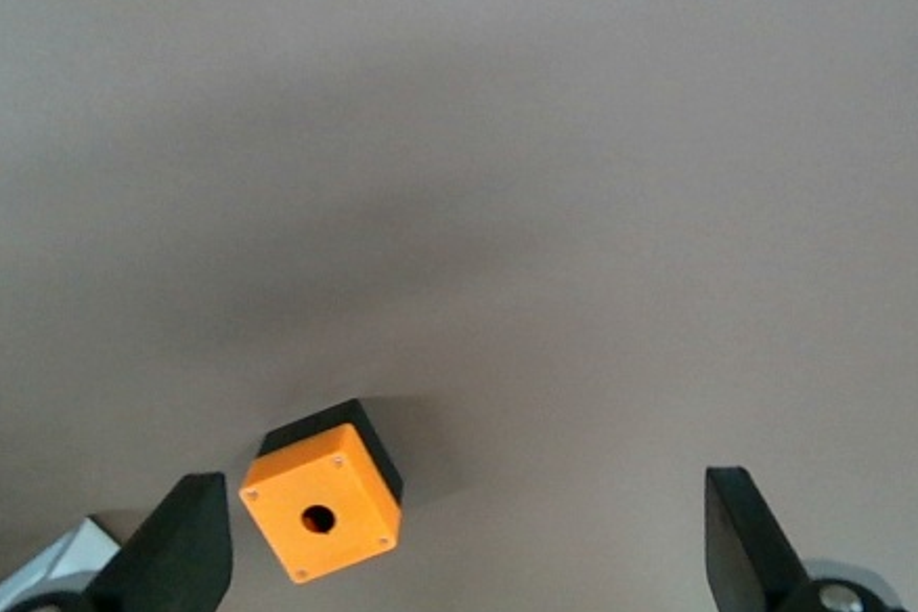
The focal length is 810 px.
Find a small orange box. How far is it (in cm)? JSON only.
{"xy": [321, 491], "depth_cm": 49.3}
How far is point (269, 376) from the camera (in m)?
0.54
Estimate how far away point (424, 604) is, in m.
0.60
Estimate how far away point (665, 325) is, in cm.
54.1
